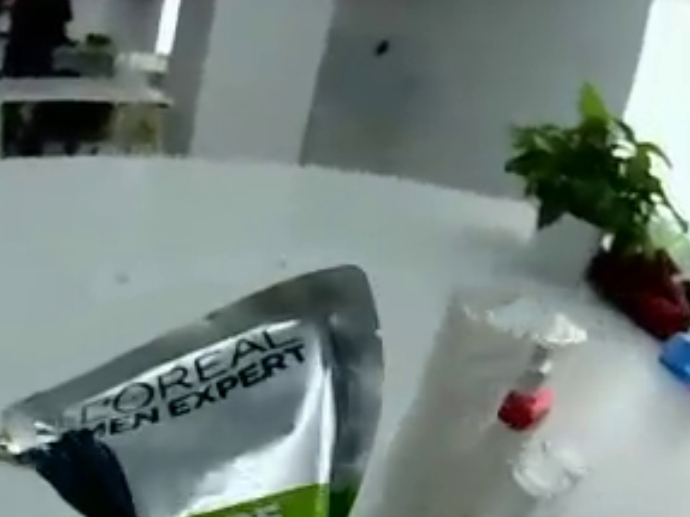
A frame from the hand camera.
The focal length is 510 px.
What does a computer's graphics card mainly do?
It produces the images that are shown on the screen.
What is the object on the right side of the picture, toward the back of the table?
It is a small leafy green plant.
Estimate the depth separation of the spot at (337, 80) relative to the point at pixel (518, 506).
~3.233 metres
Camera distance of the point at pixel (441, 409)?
~0.188 metres
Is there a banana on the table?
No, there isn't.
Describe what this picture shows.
A blurry view of a white table with a silver L'Oreal Men Expert packet in front, a whitish translucent item with a red part beside it, and a leafy plant near the table's edge.
